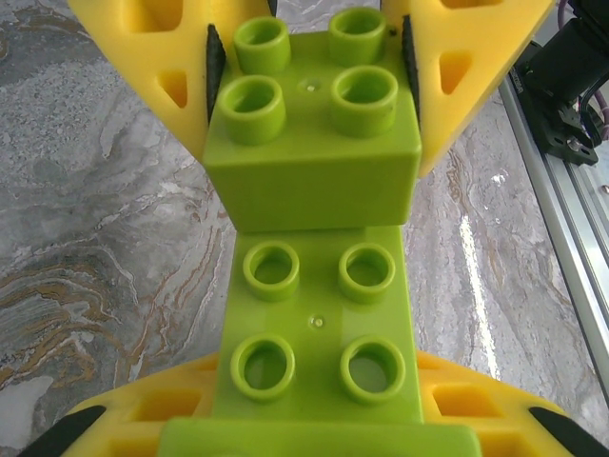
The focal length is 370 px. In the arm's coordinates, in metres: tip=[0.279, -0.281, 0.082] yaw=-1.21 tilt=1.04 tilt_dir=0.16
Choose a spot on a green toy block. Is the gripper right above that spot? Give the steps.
Green toy block: at (319, 314)
Spot straight below the gripper: (314, 369)
Gap right in the picture ≈ -0.011 m
Gap up in the picture ≈ 0.001 m
Picture right, in the arm's axes = (cos(yaw), sin(yaw)) = (cos(-1.21), sin(-1.21)) = (0.353, -0.936)
Picture up, in the arm's axes = (-sin(yaw), cos(yaw)) = (0.936, 0.353)
Move = gap right × picture right + gap up × picture up = -0.011 × (0.353, -0.936) + 0.001 × (0.936, 0.353) = (-0.003, 0.011) m
Target = tip + move = (0.279, -0.281) + (-0.003, 0.011) = (0.276, -0.270) m
Distance to move = √((-0.003)² + 0.011²) = 0.011 m
Lined up (within 0.02 m)? 0.011 < 0.02, so yes
